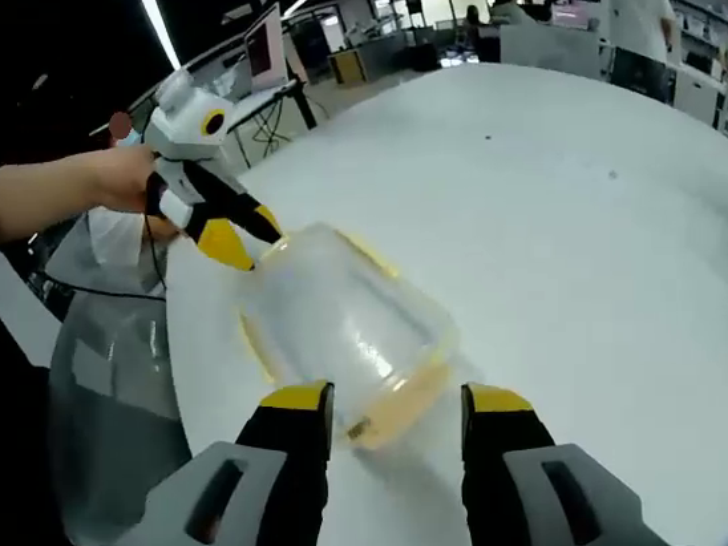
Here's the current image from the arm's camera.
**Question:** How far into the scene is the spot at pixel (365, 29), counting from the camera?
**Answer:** Estimated at 3.846 m.

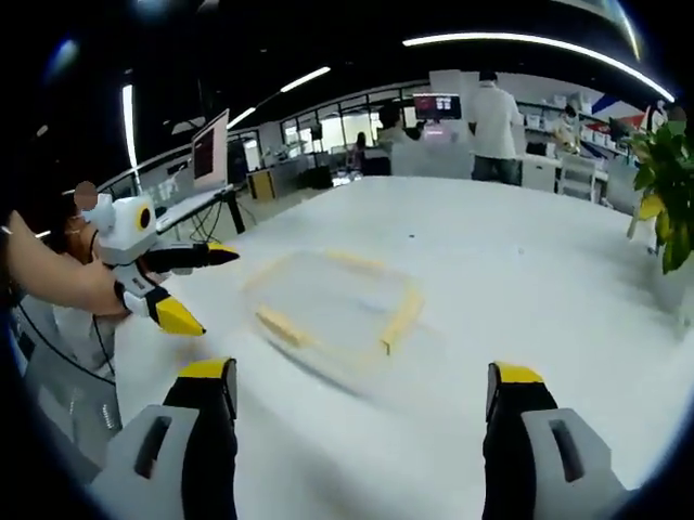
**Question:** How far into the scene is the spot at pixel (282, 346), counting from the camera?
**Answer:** Estimated at 0.246 m.

